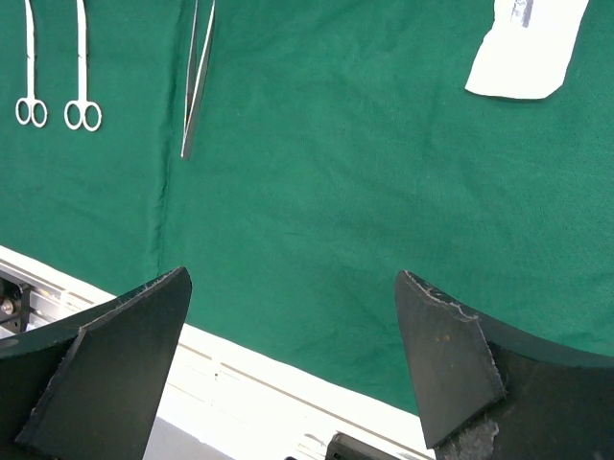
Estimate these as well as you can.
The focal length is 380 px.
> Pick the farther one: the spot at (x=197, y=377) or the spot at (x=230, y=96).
the spot at (x=197, y=377)
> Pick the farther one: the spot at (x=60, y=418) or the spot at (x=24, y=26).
the spot at (x=24, y=26)
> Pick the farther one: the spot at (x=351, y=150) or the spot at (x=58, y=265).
the spot at (x=58, y=265)
